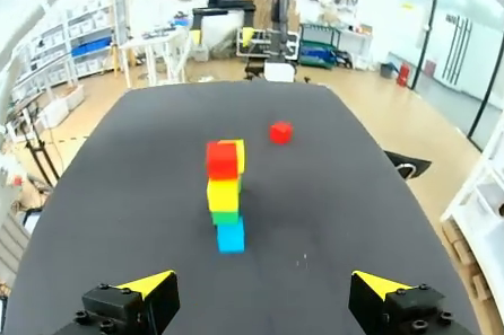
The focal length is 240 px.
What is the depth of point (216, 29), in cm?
317.0
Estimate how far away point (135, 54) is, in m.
3.103
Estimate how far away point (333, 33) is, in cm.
324.0
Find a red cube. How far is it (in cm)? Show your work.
Position in the image: (222, 160)
Opposite edges: (222, 143), (222, 179)
Size in pixels = 179 - 143 = 36 px
Real size ~ 3.6 cm
Distance = focal length * real size / size in pixels = 240 * 3.6 / 36 = 24.0 cm
